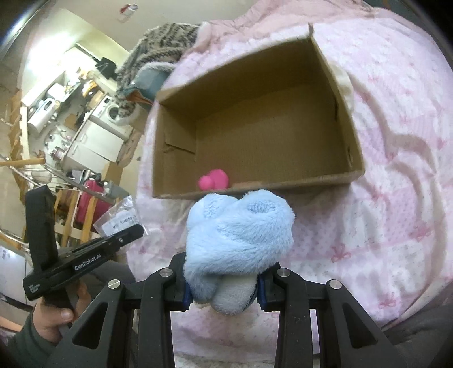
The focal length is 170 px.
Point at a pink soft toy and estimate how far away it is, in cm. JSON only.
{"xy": [216, 180], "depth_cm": 28.8}
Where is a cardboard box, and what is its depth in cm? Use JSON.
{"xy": [268, 118], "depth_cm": 26.9}
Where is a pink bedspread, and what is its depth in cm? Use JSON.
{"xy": [362, 249], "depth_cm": 14.3}
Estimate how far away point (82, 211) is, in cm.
137.6
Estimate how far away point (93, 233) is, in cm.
126.6
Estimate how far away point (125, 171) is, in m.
1.98
